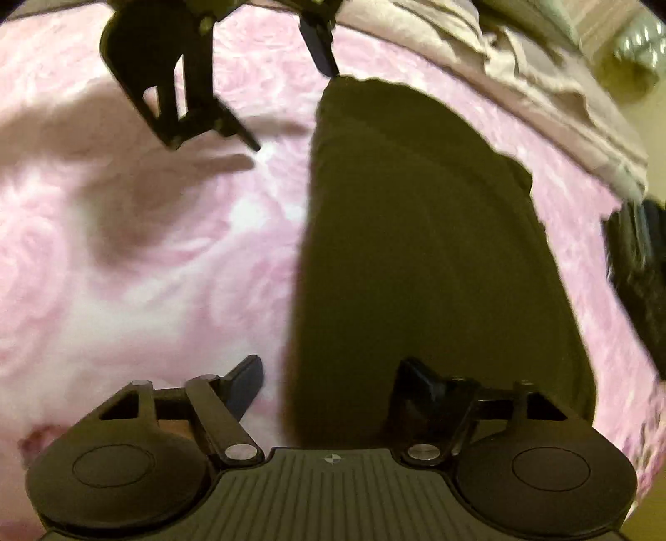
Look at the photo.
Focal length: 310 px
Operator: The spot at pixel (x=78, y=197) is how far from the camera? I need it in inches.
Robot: Around 5.7 inches.
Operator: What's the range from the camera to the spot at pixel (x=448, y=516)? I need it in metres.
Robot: Around 0.036 metres.
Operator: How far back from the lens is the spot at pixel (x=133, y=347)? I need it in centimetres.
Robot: Around 13.0 centimetres.
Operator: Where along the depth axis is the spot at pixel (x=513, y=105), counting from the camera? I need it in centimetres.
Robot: Around 42.6 centimetres.
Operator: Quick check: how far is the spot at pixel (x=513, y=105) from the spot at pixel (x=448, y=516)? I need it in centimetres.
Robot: Around 65.0 centimetres.
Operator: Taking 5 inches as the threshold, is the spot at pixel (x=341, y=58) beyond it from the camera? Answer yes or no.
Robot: Yes.
